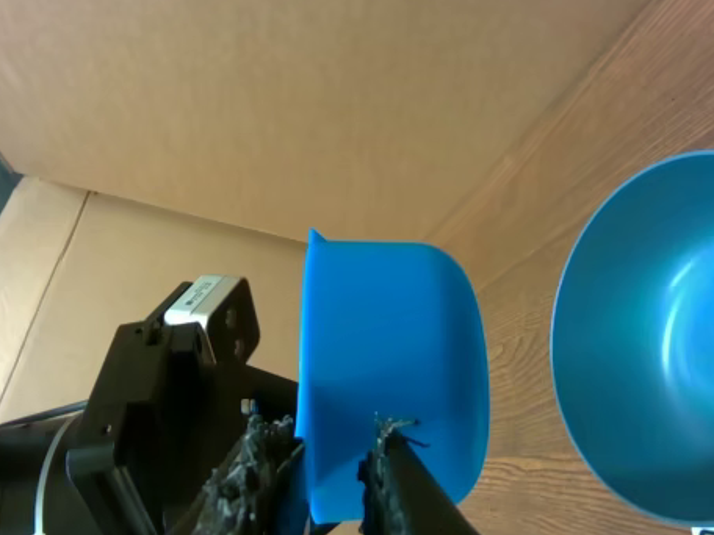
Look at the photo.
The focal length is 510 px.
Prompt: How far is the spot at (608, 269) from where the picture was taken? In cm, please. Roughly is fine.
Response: 31

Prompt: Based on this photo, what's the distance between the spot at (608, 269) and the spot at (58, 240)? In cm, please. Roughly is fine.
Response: 99

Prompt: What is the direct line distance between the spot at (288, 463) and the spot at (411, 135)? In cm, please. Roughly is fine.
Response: 60

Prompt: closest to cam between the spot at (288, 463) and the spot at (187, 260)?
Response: spot at (288, 463)

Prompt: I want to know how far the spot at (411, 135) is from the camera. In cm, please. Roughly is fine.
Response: 64

